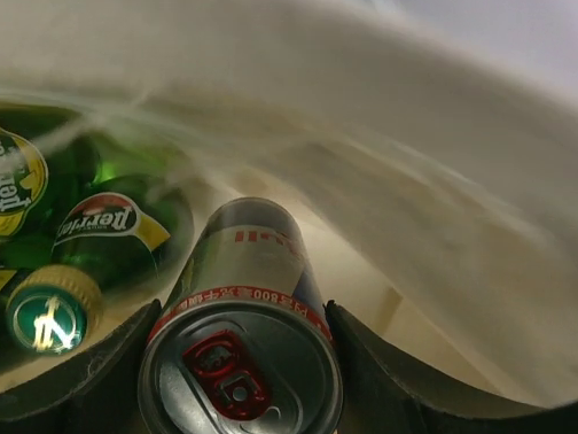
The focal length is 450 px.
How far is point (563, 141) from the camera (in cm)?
23.0
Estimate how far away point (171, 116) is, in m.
0.24
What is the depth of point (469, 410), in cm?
6.4
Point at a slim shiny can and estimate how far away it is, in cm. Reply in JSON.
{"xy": [242, 386], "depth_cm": 11.1}
